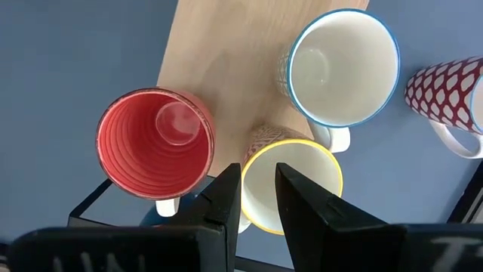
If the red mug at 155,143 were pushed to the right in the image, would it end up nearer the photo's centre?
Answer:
yes
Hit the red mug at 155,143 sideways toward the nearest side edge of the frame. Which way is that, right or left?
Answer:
left
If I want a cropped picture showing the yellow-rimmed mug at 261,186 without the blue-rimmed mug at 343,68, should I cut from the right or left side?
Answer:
right
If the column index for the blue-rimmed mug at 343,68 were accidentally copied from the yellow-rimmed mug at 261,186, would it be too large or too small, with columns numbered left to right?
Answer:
too small
